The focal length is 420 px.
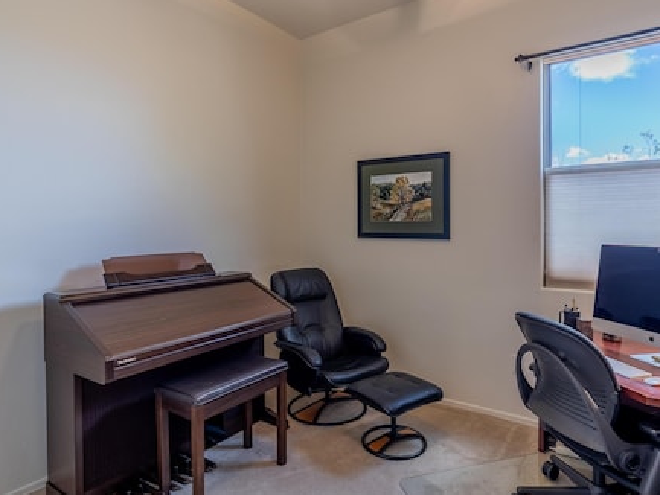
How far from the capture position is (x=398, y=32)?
11.0 feet

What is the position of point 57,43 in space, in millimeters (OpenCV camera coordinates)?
(-1463, -1096, 2279)

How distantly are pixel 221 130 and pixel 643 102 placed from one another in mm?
2808

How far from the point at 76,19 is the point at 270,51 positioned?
162cm

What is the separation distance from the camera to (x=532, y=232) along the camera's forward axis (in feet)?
9.22

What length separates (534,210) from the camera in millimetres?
2807

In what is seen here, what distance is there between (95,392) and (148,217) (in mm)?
1093

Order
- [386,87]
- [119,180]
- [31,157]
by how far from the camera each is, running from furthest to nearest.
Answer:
[386,87] → [119,180] → [31,157]

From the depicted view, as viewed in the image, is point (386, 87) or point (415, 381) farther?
point (386, 87)

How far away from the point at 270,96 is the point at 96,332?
251cm

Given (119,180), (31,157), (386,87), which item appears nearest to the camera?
(31,157)

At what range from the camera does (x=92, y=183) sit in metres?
2.43

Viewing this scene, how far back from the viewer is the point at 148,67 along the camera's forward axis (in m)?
2.71

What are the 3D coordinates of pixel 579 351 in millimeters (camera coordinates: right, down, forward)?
(963, 399, 1603)

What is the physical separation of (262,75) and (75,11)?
148 cm

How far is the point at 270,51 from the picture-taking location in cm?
364

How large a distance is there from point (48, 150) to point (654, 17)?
346 centimetres

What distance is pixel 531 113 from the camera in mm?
2794

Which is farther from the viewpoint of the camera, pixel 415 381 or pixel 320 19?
pixel 320 19

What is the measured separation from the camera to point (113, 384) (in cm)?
222

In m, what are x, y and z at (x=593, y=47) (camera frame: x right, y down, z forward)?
(1.64, -1.24, 2.58)

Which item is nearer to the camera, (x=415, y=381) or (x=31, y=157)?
(x=31, y=157)

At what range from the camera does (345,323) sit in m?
3.77
